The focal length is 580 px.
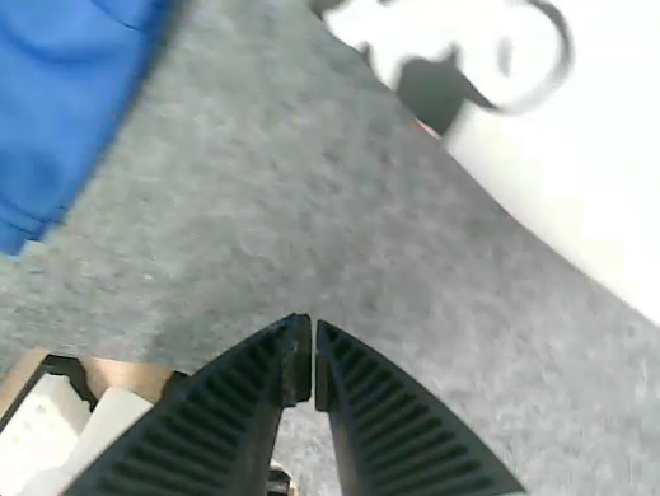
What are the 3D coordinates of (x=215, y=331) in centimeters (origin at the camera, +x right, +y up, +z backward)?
(-4.8, -3.5, -24.3)

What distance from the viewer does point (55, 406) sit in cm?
24.5

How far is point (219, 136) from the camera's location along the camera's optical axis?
0.678ft

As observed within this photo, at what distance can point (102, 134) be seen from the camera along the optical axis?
0.676 ft

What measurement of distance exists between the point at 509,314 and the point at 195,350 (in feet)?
0.43

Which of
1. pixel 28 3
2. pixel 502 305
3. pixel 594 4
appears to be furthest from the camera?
pixel 502 305

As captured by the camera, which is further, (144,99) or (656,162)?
(144,99)

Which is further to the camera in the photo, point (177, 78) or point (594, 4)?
point (177, 78)

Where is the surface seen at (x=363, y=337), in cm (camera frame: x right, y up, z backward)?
(1.4, -3.8, -24.3)

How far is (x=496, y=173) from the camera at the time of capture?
0.14 metres

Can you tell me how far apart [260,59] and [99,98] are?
0.189 feet

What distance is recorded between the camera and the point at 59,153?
0.685 feet

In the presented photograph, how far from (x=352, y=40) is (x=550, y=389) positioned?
18.1cm

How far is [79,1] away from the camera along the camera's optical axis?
0.18 m

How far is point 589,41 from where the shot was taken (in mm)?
132

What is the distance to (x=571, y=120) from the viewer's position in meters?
0.14

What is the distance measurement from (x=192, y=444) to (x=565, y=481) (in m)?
0.24

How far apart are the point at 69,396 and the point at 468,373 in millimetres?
172

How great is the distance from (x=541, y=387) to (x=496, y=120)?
0.15 meters

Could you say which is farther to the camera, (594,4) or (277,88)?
(277,88)

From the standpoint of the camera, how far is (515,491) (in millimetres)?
81

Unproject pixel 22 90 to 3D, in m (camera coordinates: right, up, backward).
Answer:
(-0.107, 0.054, -0.201)

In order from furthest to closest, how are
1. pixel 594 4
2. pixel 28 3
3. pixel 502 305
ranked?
pixel 502 305, pixel 28 3, pixel 594 4
